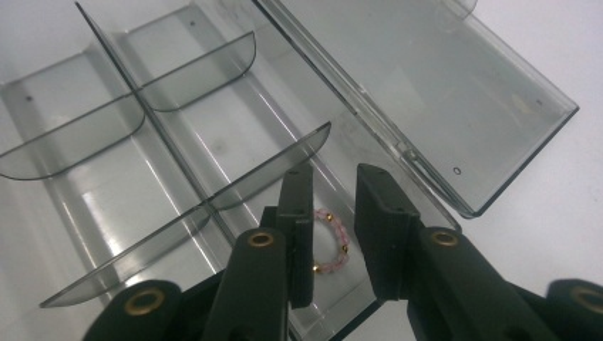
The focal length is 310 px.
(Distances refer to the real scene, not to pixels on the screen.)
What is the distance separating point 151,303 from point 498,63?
20.7 cm

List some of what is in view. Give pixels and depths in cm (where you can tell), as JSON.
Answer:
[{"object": "pink bead ring", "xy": [327, 240]}, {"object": "curved divider", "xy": [270, 171], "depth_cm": 13.0}]

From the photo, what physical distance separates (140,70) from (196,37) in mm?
36

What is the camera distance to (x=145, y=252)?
0.116 m

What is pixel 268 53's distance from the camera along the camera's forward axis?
165mm

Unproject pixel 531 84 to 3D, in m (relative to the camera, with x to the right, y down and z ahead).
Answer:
(0.129, -0.048, 0.172)

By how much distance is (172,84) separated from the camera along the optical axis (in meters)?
0.139

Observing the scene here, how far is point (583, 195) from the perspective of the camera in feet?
0.504

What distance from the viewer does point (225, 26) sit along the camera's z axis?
0.174 metres

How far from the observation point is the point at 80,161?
14.2 centimetres

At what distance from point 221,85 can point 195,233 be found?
3.01 inches

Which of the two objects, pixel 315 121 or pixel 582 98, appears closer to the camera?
pixel 315 121

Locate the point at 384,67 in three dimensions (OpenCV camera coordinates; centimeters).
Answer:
(4.7, -5.8, 17.3)

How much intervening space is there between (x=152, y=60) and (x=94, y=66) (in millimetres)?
30

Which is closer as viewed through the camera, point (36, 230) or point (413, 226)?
point (413, 226)

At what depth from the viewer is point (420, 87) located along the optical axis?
17.0cm

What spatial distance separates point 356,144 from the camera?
0.148m
